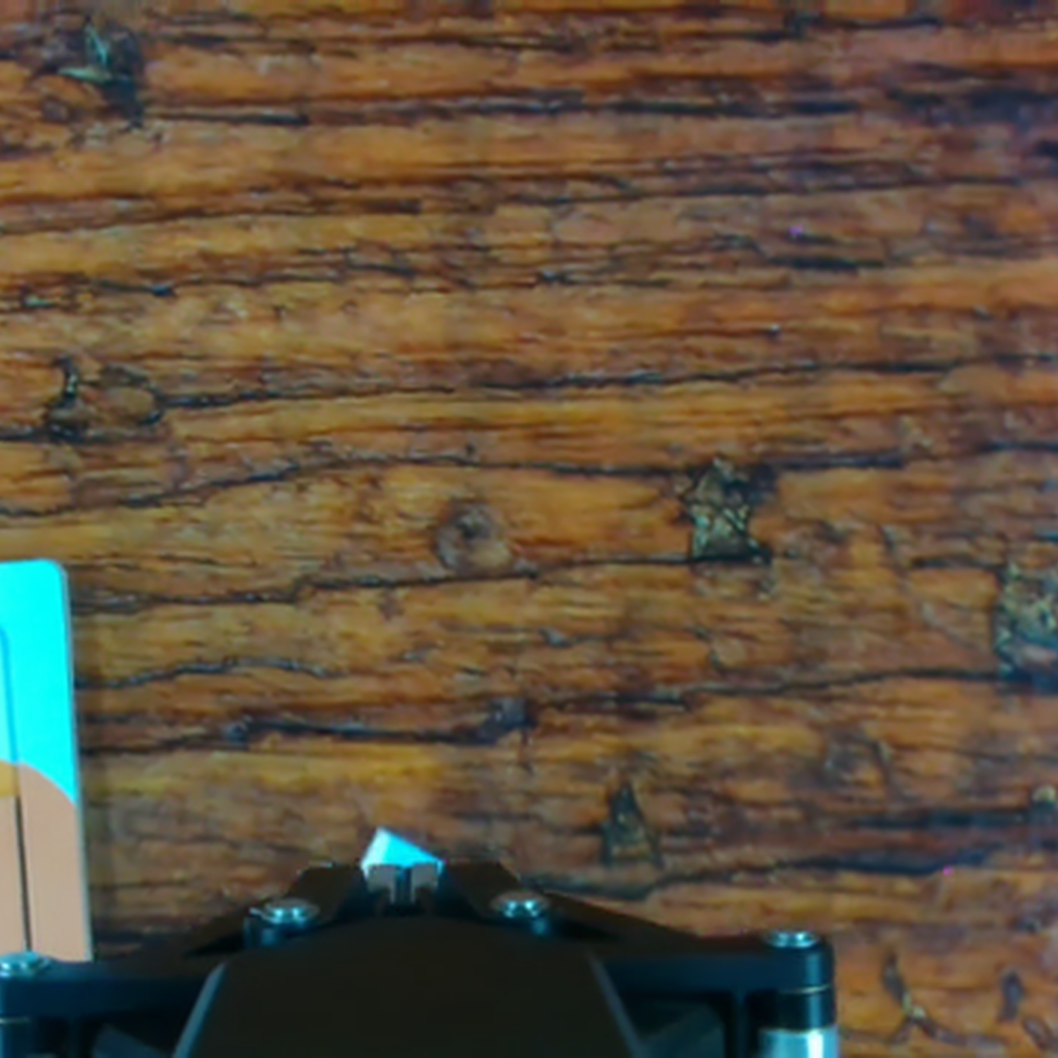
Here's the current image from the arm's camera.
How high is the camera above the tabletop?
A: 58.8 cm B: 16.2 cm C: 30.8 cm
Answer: C
